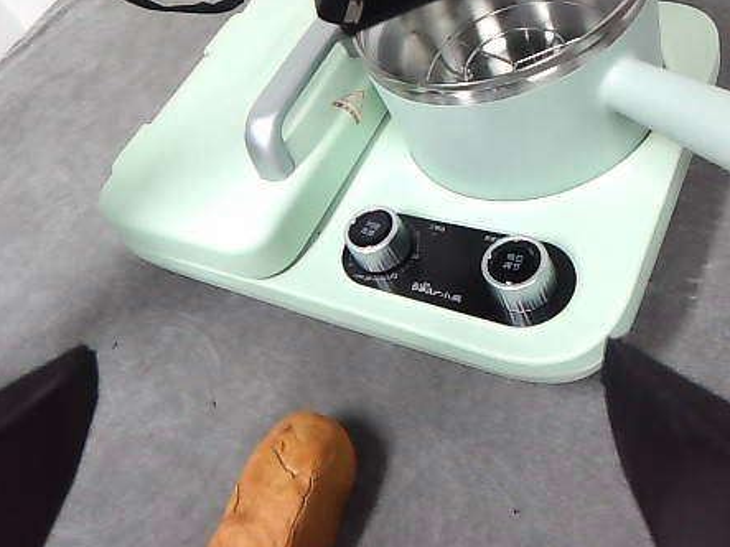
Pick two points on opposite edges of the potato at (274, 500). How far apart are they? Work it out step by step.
Actual size ≈ 5.6 cm
Endpoints: (237, 483), (338, 529)
Apparent size = √((338 − 237)² + (529 − 483)²) = 111 px
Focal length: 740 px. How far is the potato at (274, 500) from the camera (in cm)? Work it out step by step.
Distance = focal length × actual size / apparent size = 740 × 5.6 / 111 = 37.3 cm
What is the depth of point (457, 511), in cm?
37.0
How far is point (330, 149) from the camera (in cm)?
45.5
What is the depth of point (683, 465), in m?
0.097
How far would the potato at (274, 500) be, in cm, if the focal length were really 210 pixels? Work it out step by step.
Distance = focal length × actual size / apparent size = 210 × 5.6 / 111 = 10.6 cm
